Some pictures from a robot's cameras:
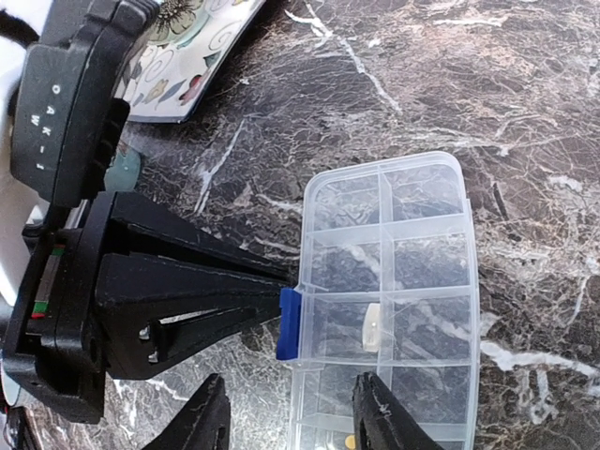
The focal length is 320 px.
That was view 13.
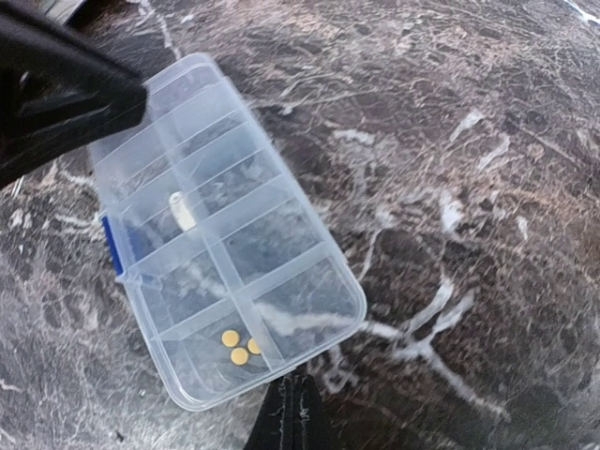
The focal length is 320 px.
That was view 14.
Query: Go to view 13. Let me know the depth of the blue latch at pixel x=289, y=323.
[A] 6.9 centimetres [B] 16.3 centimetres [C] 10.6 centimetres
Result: [C]
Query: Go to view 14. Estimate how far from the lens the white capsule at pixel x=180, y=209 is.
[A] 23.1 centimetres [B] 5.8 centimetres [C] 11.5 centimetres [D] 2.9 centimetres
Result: [C]
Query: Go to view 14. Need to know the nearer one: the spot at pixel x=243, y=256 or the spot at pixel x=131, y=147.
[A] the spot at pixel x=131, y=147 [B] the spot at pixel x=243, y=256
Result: [B]
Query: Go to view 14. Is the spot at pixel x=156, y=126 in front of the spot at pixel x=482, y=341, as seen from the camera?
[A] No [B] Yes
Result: [A]
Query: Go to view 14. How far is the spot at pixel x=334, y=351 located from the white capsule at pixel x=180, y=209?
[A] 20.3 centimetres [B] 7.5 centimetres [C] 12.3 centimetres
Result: [B]
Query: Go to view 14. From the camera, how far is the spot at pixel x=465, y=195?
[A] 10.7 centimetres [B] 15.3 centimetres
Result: [A]
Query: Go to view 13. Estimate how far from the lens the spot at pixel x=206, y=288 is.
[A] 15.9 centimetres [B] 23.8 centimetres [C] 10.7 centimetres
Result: [C]
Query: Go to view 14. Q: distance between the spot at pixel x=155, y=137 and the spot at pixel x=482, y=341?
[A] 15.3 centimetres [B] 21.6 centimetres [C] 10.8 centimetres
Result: [A]
